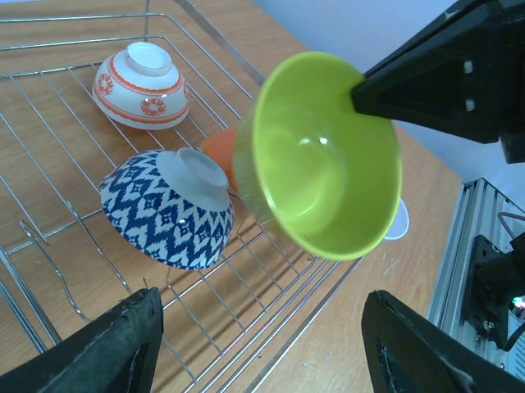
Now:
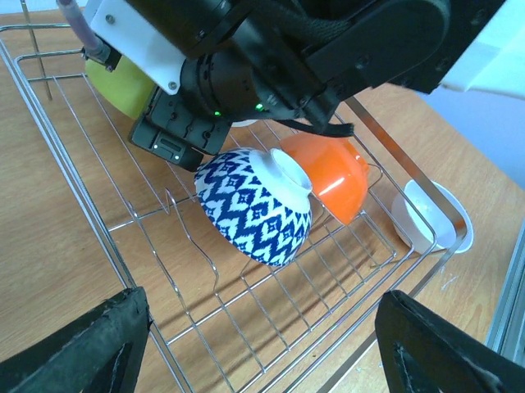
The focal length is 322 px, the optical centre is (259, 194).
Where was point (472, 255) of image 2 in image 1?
[411, 239]
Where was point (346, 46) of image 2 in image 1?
moved
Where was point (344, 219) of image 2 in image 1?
hidden
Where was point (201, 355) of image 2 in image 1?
hidden
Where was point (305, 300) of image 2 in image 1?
[240, 302]
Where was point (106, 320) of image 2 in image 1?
on the gripper
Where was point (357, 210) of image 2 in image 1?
hidden
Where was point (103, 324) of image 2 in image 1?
on the gripper
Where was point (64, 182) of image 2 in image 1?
out of view
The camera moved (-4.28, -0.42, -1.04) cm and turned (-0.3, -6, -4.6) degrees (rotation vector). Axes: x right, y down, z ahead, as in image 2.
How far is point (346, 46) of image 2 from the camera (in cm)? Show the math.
In image 1: it moved, so can't triangulate
Depth by eye ≈ 14.4 cm
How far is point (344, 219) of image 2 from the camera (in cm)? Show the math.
In image 1: hidden, so can't triangulate
Depth by eye ≈ 32.3 cm
